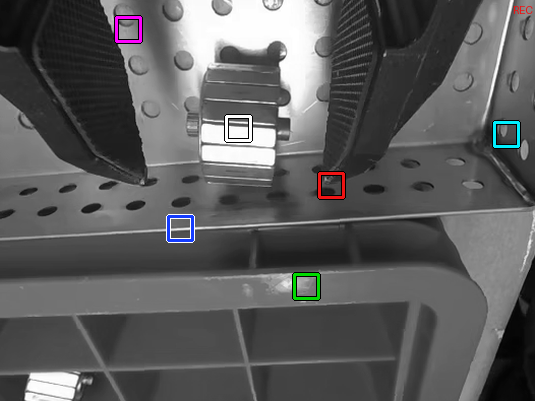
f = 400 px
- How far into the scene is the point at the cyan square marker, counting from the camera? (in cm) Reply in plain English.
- The point at the cyan square marker has a depth from the camera of 12.3 cm.
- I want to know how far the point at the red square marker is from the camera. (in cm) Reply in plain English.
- The camera sees the point at the red square marker at a depth of 12.5 cm.
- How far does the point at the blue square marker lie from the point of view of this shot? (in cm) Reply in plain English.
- Looking through the camera, the point at the blue square marker is about 11.5 cm away.
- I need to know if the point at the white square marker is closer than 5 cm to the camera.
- No.
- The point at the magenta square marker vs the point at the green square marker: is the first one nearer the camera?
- No.
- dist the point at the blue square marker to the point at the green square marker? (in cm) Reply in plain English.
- The distance separating the point at the blue square marker and the point at the green square marker is roughly 4.0 cm.
